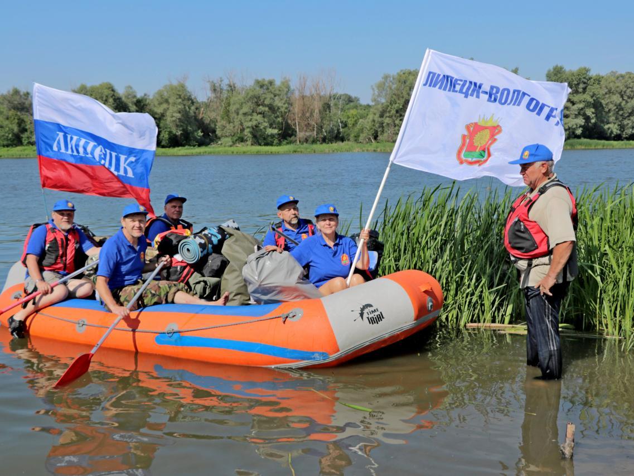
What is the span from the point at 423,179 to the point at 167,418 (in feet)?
65.6

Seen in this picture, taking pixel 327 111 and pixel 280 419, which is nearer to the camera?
pixel 280 419

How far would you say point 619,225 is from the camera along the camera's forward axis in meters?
6.38

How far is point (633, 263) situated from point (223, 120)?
52739 mm

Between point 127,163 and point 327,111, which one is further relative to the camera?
point 327,111

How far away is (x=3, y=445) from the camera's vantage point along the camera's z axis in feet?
13.6

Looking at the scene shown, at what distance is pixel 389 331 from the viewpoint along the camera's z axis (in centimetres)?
541

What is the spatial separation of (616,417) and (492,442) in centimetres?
96

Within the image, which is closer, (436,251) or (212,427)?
(212,427)

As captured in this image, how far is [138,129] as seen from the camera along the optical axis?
7.01m

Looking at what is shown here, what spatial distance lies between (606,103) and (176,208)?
4959cm

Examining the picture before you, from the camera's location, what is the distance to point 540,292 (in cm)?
464

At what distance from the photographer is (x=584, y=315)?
20.9 feet

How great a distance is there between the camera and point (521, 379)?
5.13 metres

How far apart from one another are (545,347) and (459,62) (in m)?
2.44

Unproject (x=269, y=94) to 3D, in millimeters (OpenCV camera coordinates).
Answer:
(-4095, -12276, 55815)

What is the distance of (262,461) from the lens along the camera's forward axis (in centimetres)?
387

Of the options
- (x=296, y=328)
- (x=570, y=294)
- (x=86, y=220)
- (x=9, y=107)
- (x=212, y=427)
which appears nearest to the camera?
(x=212, y=427)

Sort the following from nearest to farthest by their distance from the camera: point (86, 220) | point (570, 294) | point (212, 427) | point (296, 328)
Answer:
point (212, 427) < point (296, 328) < point (570, 294) < point (86, 220)

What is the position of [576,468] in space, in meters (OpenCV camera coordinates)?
(1.45, 1.29, 3.68)

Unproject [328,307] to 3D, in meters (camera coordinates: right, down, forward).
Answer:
(0.09, 0.56, 5.29)

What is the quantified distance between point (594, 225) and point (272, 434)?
3841 millimetres

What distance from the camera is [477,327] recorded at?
21.7 ft
